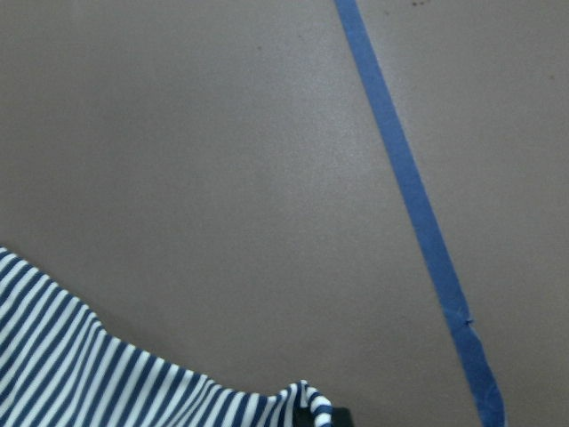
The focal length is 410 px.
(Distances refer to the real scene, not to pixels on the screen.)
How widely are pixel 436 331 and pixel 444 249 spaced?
3.3 cm

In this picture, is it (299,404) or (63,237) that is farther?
(63,237)

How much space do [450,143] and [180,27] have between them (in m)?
0.148

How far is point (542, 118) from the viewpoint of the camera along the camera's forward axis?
0.600 feet

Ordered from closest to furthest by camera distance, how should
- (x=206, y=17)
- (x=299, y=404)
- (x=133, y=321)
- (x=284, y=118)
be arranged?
(x=299, y=404) < (x=133, y=321) < (x=284, y=118) < (x=206, y=17)

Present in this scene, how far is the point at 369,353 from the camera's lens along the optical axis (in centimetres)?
16.2

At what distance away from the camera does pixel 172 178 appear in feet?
0.626

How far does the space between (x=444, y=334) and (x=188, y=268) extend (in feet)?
0.356

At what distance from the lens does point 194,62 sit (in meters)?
0.207

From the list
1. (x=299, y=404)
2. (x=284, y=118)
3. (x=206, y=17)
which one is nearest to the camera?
(x=299, y=404)

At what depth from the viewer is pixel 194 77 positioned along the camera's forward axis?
205 millimetres

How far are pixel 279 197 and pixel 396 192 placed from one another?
5.1 centimetres

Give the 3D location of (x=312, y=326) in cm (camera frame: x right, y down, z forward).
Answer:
(1.1, 4.6, 16.7)

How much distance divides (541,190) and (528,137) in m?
0.025

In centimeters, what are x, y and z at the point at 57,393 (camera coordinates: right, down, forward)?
(-9.3, 7.4, 16.6)

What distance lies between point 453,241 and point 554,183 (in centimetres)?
5.0

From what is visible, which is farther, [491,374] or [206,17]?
[206,17]

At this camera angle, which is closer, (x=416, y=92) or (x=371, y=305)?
(x=371, y=305)

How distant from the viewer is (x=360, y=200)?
180 millimetres

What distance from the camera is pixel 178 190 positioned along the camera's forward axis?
0.189 m

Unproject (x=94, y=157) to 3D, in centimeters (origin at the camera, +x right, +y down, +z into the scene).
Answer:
(-9.2, -2.6, 19.7)

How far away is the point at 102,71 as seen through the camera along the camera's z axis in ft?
0.691

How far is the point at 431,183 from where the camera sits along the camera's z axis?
0.179 m
